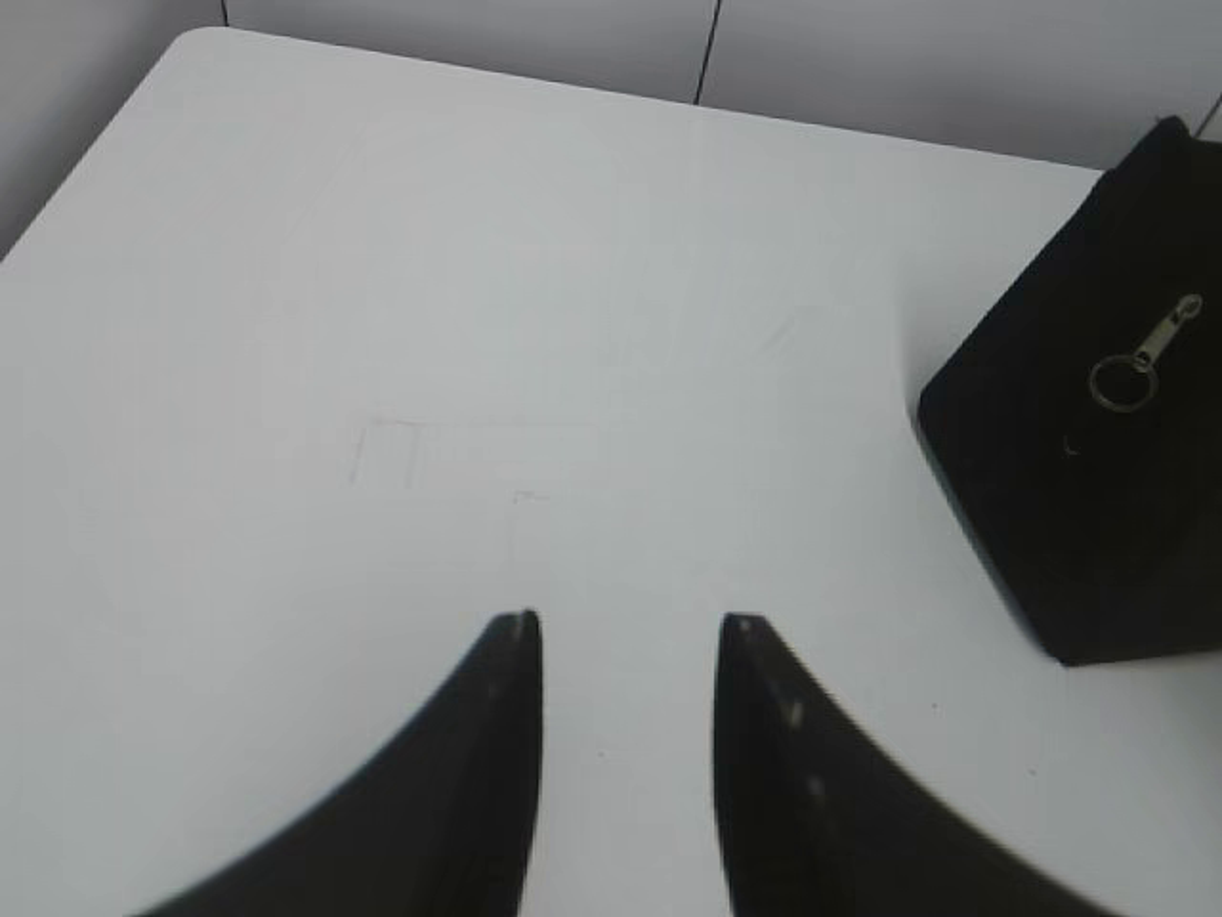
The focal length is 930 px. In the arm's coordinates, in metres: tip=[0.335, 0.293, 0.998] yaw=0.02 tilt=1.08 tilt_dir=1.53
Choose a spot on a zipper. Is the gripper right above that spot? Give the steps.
Zipper: pixel (1144, 362)
Where the gripper would land: below the picture
Offset right in the picture ≈ 0.210 m
Offset up in the picture ≈ 0.202 m
Picture right, in the arm's axes = (cos(yaw), sin(yaw)) = (cos(0.02), sin(0.02)) = (1.000, 0.020)
Picture up, in the arm's axes = (-sin(yaw), cos(yaw)) = (-0.020, 1.000)
Move = offset right * picture right + offset up * picture up = 0.210 * (1.000, 0.020) + 0.202 * (-0.020, 1.000) = (0.206, 0.206) m
New position = tip + move = (0.335, 0.293) + (0.206, 0.206) = (0.541, 0.499) m
Distance to move = sqrt(0.206^2 + 0.206^2) = 0.291 m
Lined up (within 0.02 m)? 0.291 >= 0.02, so no
